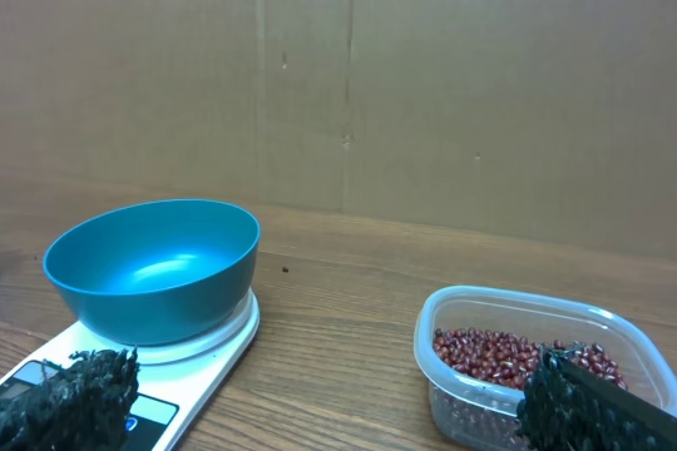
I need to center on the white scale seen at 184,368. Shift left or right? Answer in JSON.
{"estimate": "left"}
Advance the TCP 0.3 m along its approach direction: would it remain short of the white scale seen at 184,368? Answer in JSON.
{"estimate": false}
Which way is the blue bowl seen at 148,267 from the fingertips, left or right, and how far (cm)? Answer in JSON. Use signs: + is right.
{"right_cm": -18.6}
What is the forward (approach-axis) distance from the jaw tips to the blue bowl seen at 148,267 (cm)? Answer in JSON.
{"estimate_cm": 27.1}
